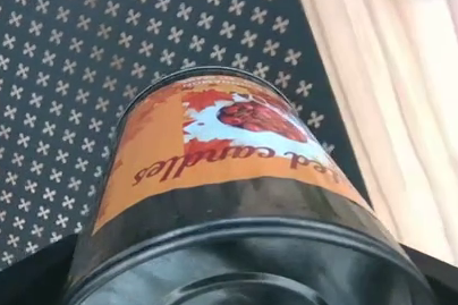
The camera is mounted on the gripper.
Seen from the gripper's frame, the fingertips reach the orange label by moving 3 mm left, 36 mm up and 9 mm back.
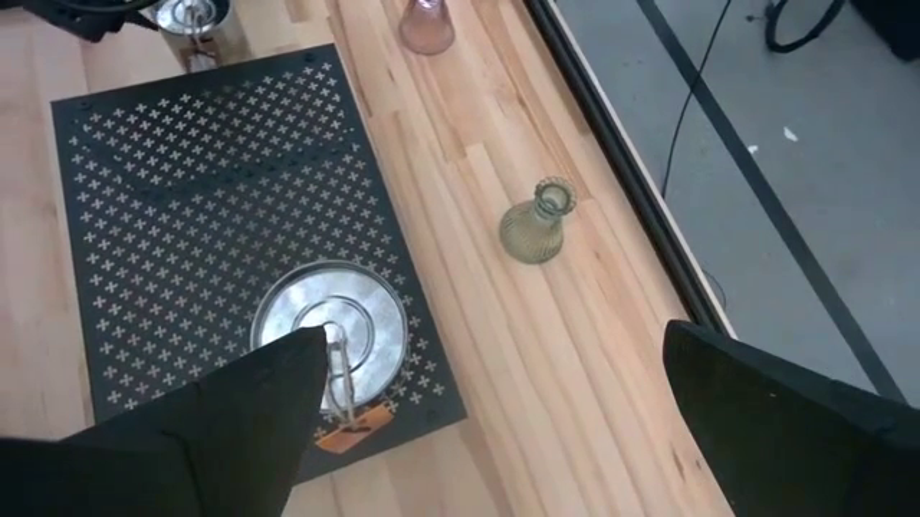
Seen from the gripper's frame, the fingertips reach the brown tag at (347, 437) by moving 64 mm left, 104 mm down and 85 mm forward.
